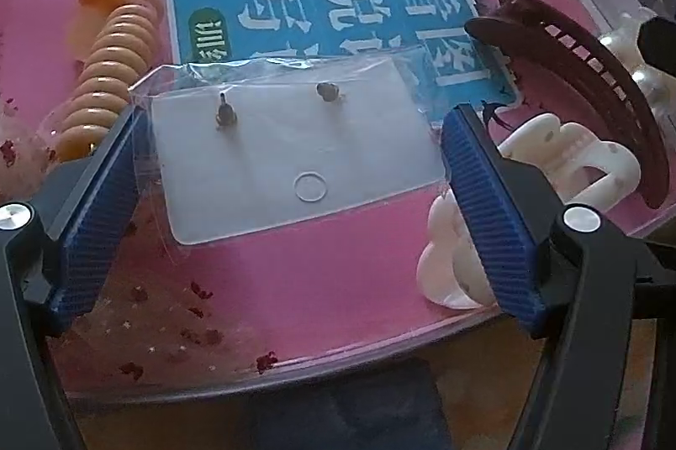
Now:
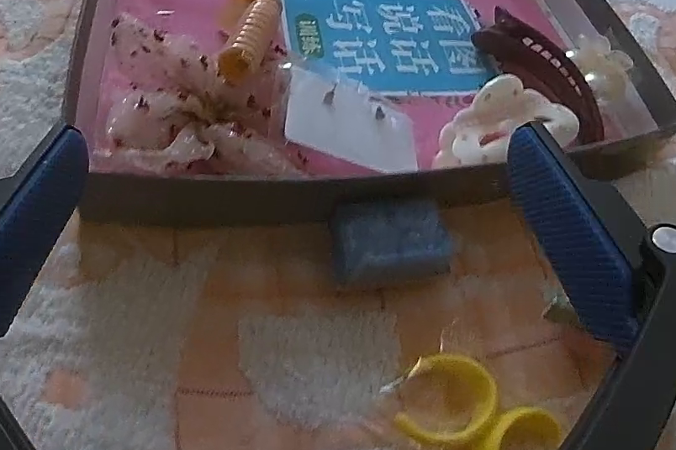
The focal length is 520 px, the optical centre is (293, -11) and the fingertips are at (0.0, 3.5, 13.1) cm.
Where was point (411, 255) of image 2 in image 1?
out of view
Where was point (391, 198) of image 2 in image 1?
[345, 380]
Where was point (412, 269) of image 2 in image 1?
out of view
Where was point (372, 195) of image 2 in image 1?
[312, 385]
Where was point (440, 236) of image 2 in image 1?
[432, 435]
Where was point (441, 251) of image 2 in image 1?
out of view
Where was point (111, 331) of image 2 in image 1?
out of view
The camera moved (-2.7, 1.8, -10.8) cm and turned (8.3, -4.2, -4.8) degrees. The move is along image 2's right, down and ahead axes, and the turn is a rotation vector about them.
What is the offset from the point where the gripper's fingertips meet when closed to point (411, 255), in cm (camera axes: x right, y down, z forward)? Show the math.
Same point in image 1: out of view, so can't triangulate
Depth ≈ 16.3 cm
Right of the camera ≈ 4.2 cm
Down from the camera ≈ 9.4 cm
From the fingertips = (right, down, depth) - fingertips = (4.2, 9.4, 16.3) - (0.0, 3.5, 13.1) = (4.2, 5.9, 3.2) cm
If I closed now, would that point be between the fingertips? no
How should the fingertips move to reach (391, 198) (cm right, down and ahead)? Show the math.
Same point in image 1: (345, 380)
Lens distortion: too large to triangulate
Depth ≈ 18.2 cm
Right of the camera ≈ 3.7 cm
Down from the camera ≈ 7.9 cm
From the fingertips = (right, down, depth) - fingertips = (3.7, 7.9, 18.2) - (0.0, 3.5, 13.1) = (3.7, 4.4, 5.1) cm
If I closed now, would that point be between the fingertips? no
